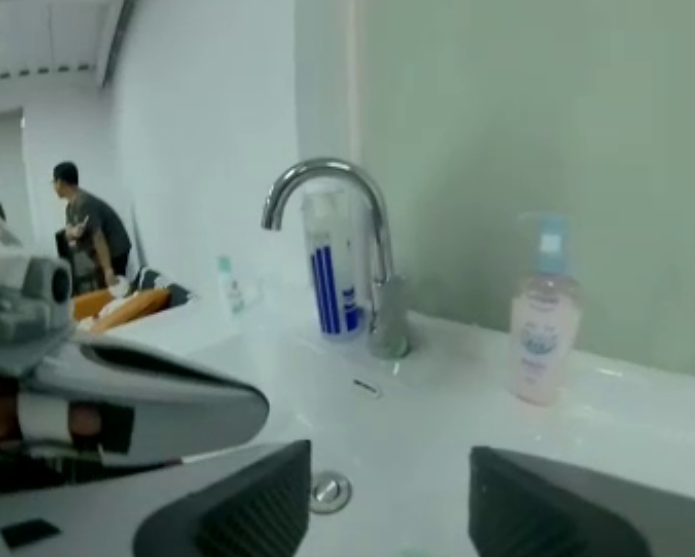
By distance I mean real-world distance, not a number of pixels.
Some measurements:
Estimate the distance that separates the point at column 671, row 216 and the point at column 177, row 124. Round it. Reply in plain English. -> I get 1.38 metres.
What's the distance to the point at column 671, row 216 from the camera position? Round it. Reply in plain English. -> I'd estimate 0.30 metres.
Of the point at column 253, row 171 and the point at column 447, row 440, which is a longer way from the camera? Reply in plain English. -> I'd go with the point at column 253, row 171.
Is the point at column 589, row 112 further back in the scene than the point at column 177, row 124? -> No
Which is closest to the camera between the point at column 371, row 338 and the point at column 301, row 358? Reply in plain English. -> I'd say the point at column 371, row 338.
